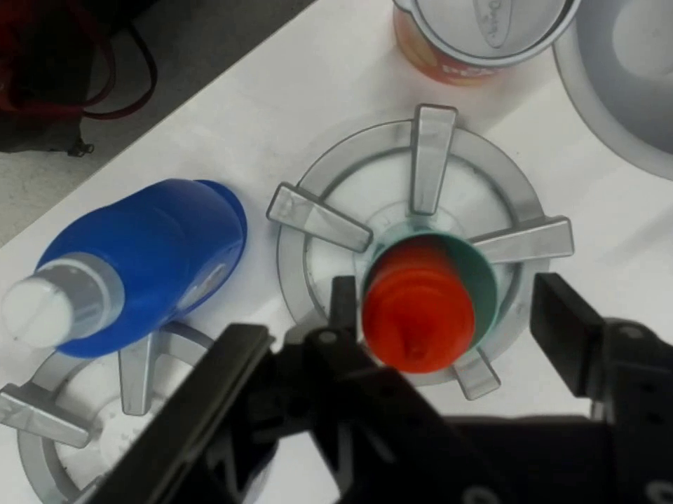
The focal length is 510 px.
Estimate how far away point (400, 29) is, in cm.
22.4
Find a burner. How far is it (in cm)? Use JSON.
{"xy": [413, 177], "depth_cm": 22.8}
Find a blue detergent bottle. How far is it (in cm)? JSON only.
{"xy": [143, 257], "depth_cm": 16.5}
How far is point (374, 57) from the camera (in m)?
0.240
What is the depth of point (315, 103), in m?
0.244
